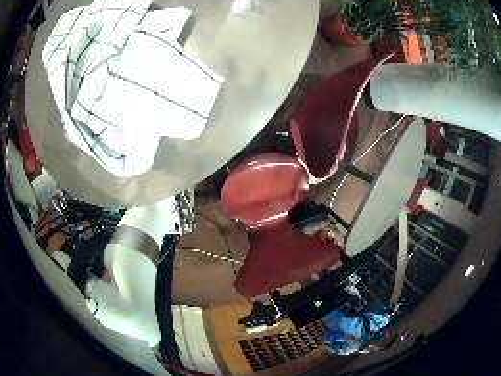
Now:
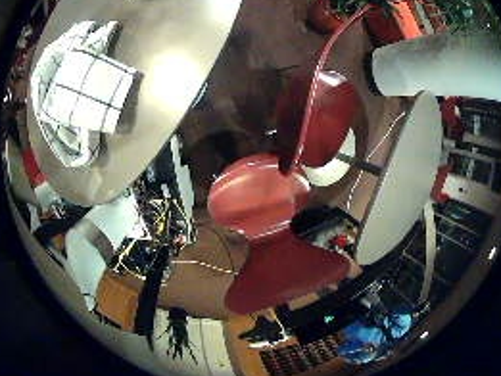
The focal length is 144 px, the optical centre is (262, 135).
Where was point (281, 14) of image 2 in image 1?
hidden
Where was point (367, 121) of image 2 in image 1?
[358, 130]
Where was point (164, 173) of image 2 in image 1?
hidden
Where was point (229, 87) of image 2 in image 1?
hidden
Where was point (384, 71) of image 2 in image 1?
[382, 89]
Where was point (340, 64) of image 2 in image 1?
hidden
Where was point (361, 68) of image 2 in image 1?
hidden
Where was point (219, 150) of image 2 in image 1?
hidden
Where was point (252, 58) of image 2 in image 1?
hidden
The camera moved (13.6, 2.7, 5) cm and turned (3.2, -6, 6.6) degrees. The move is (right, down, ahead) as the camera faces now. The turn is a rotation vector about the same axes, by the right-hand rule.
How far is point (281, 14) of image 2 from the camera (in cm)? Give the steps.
In image 1: hidden, so can't triangulate
Depth by eye ~ 93.1 cm
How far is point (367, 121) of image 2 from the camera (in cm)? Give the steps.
In image 1: (358, 130)
Lens distortion: too large to triangulate
Depth by eye ~ 126.7 cm
